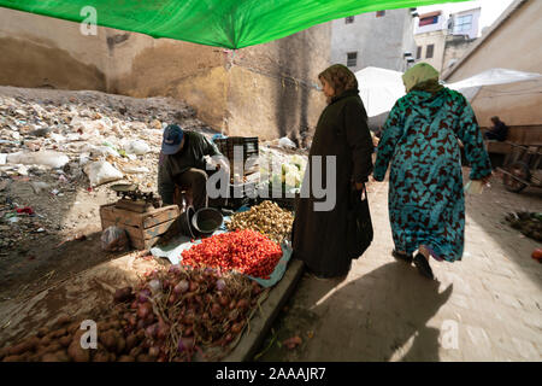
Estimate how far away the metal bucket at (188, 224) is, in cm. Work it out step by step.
Edge pixels: (189, 205), (190, 238)
Physical size ≈ 40.0 cm
Size in the image = √((190 - 189)² + (238 - 205)²) = 33 px
Focal length ≈ 250 px
Distance = focal length · physical size / size in the image = 250 · 40.0 / 33 = 303.0 cm
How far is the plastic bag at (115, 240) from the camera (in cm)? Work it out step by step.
Edge pixels: (100, 239), (129, 239)
Physical size ≈ 31.6 cm
Size in the image = 129 - 100 = 29 px
Distance = focal length · physical size / size in the image = 250 · 31.6 / 29 = 272.4 cm
